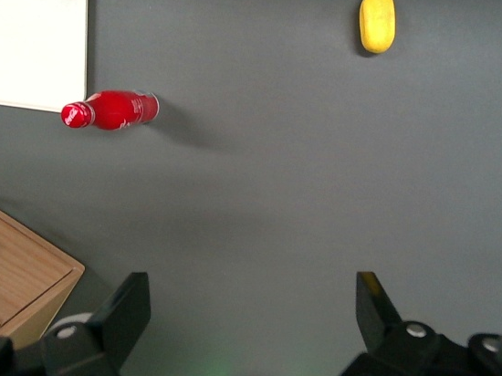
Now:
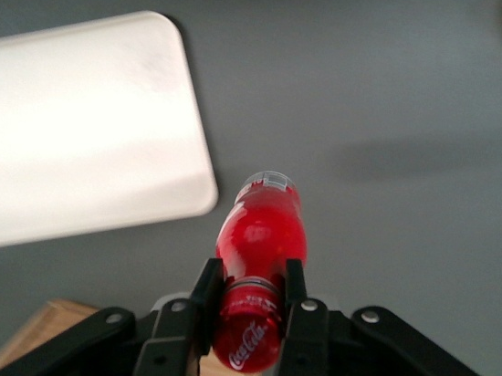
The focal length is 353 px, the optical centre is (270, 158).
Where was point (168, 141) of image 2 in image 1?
[57, 43]
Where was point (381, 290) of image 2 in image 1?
[208, 238]
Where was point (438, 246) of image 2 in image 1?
[266, 210]
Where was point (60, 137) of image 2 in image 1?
out of view
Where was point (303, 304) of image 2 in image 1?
on the gripper
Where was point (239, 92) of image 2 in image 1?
[126, 19]
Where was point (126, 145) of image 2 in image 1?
[21, 35]
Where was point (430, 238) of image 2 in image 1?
[260, 200]
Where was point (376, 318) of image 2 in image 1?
on the gripper
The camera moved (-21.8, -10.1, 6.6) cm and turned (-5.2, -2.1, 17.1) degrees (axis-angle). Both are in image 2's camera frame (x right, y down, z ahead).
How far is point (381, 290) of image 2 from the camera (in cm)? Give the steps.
Match in image 1: (208, 238)
Lens distortion: small
Without the rotation = (208, 238) rotated by (5.2, 2.1, -17.1) degrees = (243, 217)
Parallax in x = 243 - 381 = -138 px
Pixels from centre = 243 - 270 = -27 px
Depth = (focal length * move right - pixels from centre * move ahead) / parallax = (353 * (-21.8) - (-27) * 6.6) / (-138) = (-7695.4 - (-178.2)) / (-138) = -7517.2 / (-138) = 54.5 cm
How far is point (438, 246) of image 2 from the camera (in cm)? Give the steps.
Match in image 1: (266, 210)
Lens distortion: small
Without the rotation = (266, 210) rotated by (5.2, 2.1, -17.1) degrees = (289, 175)
Parallax in x = 289 - 438 = -149 px
Pixels from centre = 289 - 270 = 19 px
Depth = (focal length * move right - pixels from centre * move ahead) / parallax = (353 * (-21.8) - 19 * 6.6) / (-149) = (-7695.4 - 125.4) / (-149) = -7820.8 / (-149) = 52.5 cm
